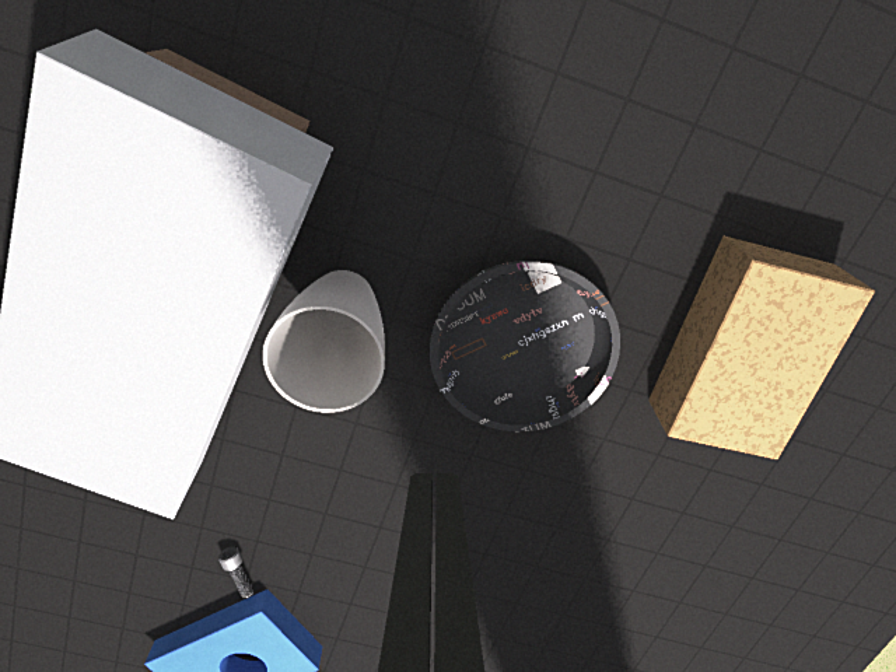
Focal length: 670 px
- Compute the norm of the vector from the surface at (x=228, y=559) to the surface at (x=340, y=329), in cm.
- Around 16.6cm
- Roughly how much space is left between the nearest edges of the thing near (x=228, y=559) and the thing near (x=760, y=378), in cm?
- Around 25.6cm
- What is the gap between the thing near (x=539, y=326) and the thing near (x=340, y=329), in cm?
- Around 2.6cm
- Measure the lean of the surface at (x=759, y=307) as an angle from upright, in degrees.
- Around 90°
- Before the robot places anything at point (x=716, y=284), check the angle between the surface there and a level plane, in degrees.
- Around 90°
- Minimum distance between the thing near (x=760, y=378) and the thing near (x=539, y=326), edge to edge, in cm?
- Around 3.2cm
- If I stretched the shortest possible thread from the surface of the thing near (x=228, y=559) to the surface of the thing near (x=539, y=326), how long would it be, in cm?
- Around 16.9cm
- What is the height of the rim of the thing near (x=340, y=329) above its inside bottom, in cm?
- Around 6.2cm
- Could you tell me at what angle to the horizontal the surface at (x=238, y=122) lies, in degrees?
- Around 81°
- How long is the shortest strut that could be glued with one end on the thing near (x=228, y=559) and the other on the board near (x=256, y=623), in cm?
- Around 0.7cm
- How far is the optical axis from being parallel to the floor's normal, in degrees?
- Around 26°
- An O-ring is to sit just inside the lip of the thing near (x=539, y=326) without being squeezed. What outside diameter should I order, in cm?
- Around 8.6cm
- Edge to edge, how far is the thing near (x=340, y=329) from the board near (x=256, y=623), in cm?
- Around 18.7cm
